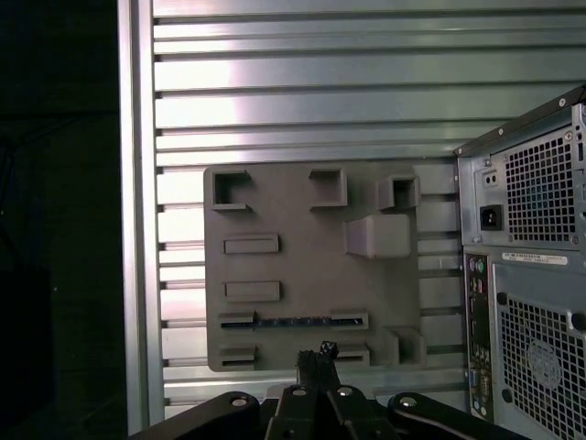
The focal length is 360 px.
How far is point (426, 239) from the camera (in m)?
0.380
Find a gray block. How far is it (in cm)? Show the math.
Pixel: (373, 237)
Edges: (376, 214), (378, 257)
Apparent size = √((378 − 376)² + (257 − 214)²) = 43 px
Actual size ≈ 2.8 cm
Distance from the camera = focal length × actual size / apparent size = 360 × 2.8 / 43 = 23.4 cm
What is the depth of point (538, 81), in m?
0.389
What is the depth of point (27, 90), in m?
1.187
